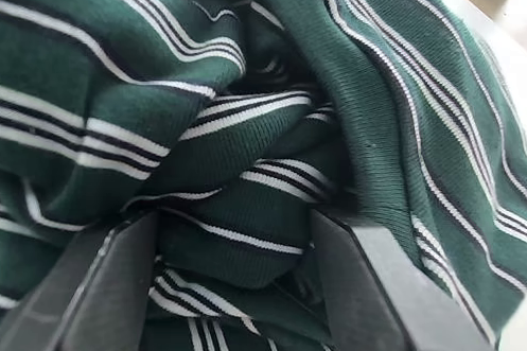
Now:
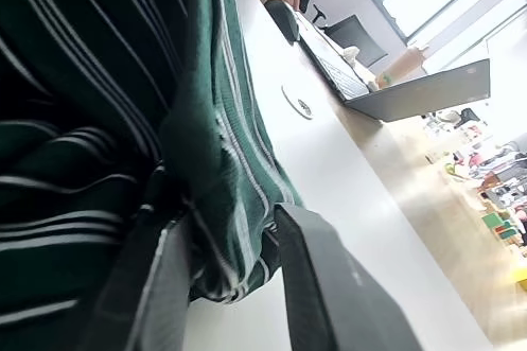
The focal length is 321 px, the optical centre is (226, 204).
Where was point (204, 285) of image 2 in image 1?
on the gripper
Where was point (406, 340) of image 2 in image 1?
on the gripper
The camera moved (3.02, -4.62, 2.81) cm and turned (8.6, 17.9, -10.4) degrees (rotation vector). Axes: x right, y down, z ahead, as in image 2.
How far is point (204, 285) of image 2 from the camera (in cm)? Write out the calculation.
Match in image 1: it moves with the camera, so can't triangulate
Depth ≈ 10.5 cm
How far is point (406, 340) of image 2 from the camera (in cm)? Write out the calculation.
Match in image 1: it moves with the camera, so can't triangulate
Depth ≈ 5.6 cm
